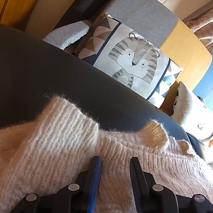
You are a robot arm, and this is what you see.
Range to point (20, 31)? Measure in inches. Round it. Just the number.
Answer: 9
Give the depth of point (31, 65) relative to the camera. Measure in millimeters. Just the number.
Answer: 184
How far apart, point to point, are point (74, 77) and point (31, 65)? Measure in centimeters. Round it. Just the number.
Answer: 7
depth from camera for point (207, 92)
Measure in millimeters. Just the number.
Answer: 855
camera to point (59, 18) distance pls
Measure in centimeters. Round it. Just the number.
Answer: 86
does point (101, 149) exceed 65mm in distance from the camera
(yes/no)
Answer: yes
